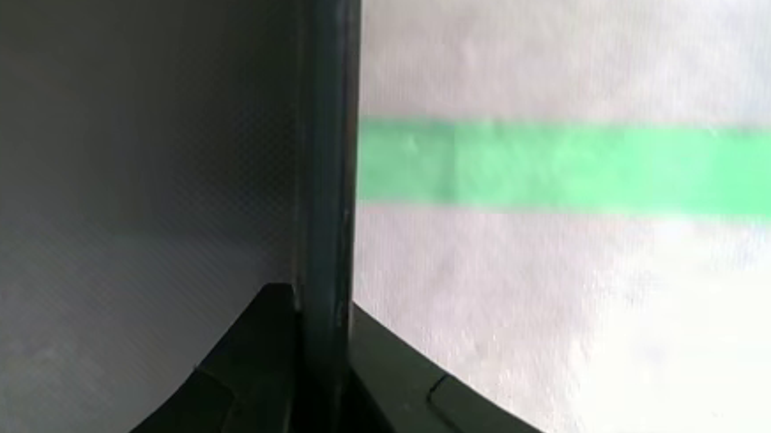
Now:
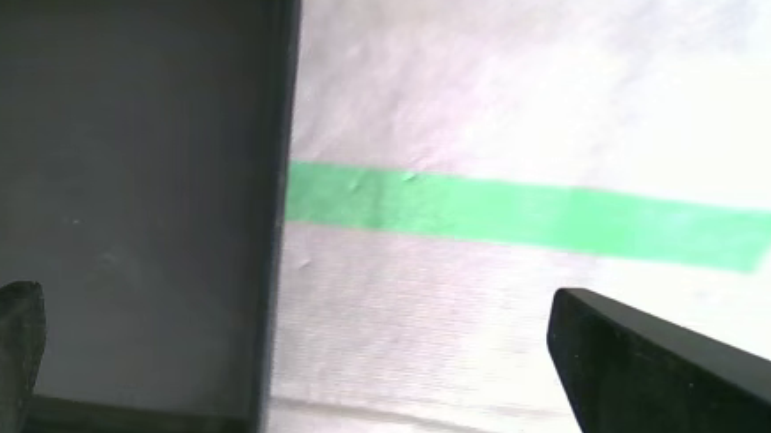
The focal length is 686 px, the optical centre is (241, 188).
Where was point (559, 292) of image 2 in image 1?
on the gripper
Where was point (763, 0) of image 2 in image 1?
out of view
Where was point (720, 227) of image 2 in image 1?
out of view
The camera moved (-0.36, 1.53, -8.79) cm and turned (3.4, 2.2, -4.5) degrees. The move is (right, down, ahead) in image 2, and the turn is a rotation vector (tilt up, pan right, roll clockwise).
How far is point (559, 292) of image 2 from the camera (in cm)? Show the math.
In image 1: it moves with the camera, so can't triangulate
Depth by eye ~ 10.7 cm
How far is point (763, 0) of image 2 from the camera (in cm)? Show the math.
In image 1: out of view, so can't triangulate
Depth by eye ~ 19.6 cm
